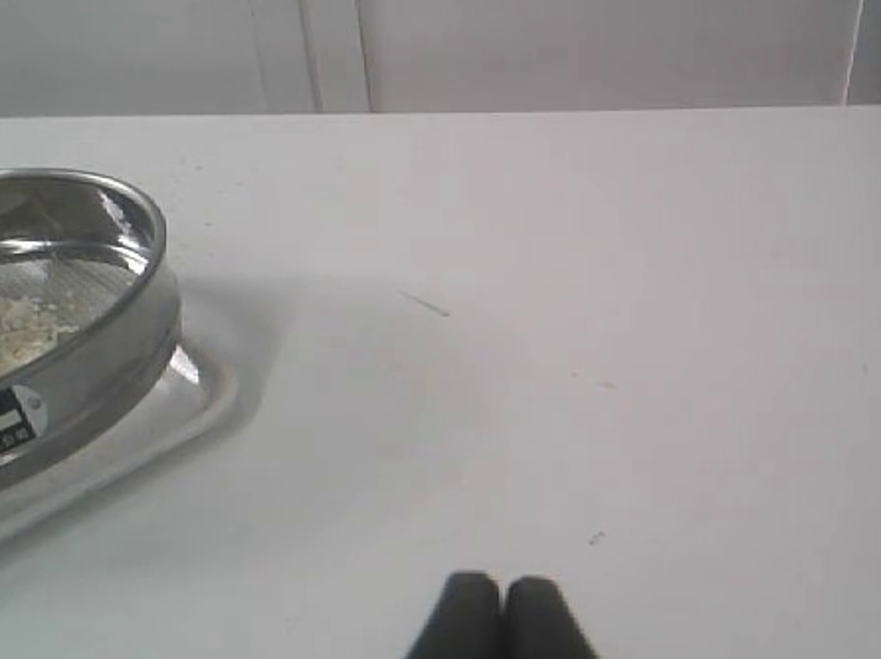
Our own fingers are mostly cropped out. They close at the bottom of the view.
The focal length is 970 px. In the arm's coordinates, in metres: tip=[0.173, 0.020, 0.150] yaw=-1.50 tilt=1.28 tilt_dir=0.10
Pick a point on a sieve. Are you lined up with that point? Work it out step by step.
Sieve: pixel (60, 378)
Where the gripper would land, going straight down: below the picture
Gap right in the picture ≈ -0.183 m
Gap up in the picture ≈ 0.234 m
Picture right, in the arm's axes = (cos(yaw), sin(yaw)) = (cos(-1.50), sin(-1.50)) = (0.071, -0.997)
Picture up, in the arm's axes = (-sin(yaw), cos(yaw)) = (0.997, 0.071)
Move = gap right × picture right + gap up × picture up = -0.183 × (0.071, -0.997) + 0.234 × (0.997, 0.071) = (0.220, 0.199) m
New position = tip + move = (0.173, 0.020) + (0.220, 0.199) = (0.393, 0.219) m
Length of the move = √(0.220² + 0.199²) = 0.297 m
Lined up (within 0.02 m)? 0.297 ≥ 0.02, so no
